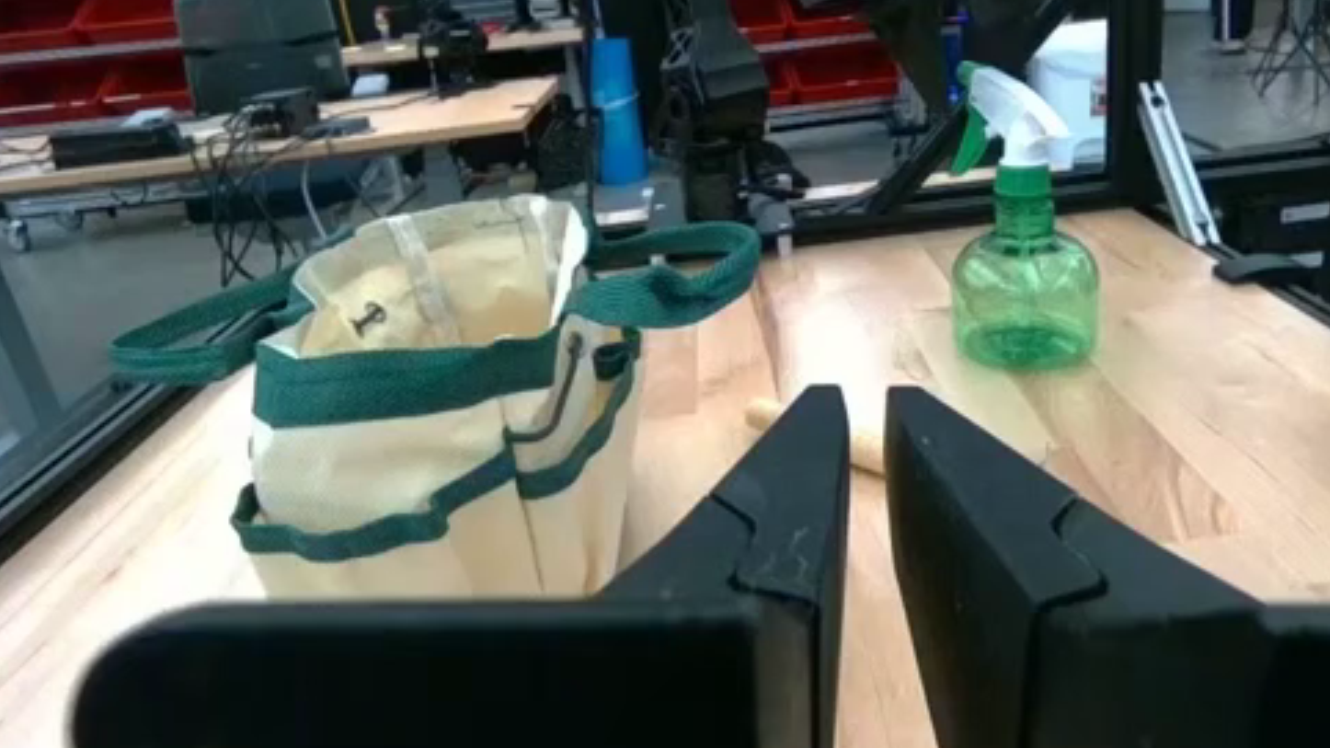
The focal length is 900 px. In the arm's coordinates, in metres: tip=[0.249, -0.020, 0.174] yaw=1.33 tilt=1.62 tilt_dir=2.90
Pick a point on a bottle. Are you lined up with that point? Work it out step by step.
Bottle: at (1022, 271)
Spot straight below the gripper: below the picture
Gap right in the picture ≈ 0.111 m
Gap up in the picture ≈ 0.382 m
Picture right, in the arm's axes = (cos(yaw), sin(yaw)) = (cos(1.33), sin(1.33)) = (0.238, 0.971)
Picture up, in the arm's axes = (-sin(yaw), cos(yaw)) = (-0.971, 0.238)
Move = gap right × picture right + gap up × picture up = 0.111 × (0.238, 0.971) + 0.382 × (-0.971, 0.238) = (-0.345, 0.199) m
Goal = tip + move = (0.249, -0.020) + (-0.345, 0.199) = (-0.096, 0.179) m
Distance to move = √((-0.345)² + 0.199²) = 0.398 m
Lined up (within 0.02 m)? 0.398 ≥ 0.02, so no
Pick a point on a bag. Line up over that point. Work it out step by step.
Bag: at (445, 376)
Spot straight below the gripper: below the picture
Gap right in the picture ≈ -0.113 m
Gap up in the picture ≈ 0.137 m
Picture right, in the arm's axes = (cos(yaw), sin(yaw)) = (cos(1.33), sin(1.33)) = (0.238, 0.971)
Picture up, in the arm's axes = (-sin(yaw), cos(yaw)) = (-0.971, 0.238)
Move = gap right × picture right + gap up × picture up = -0.113 × (0.238, 0.971) + 0.137 × (-0.971, 0.238) = (-0.160, -0.077) m
Goal = tip + move = (0.249, -0.020) + (-0.160, -0.077) = (0.089, -0.097) m
Distance to move = √((-0.160)² + (-0.077)²) = 0.178 m
Lined up before the move (within 0.02 m)? 0.178 ≥ 0.02, so no
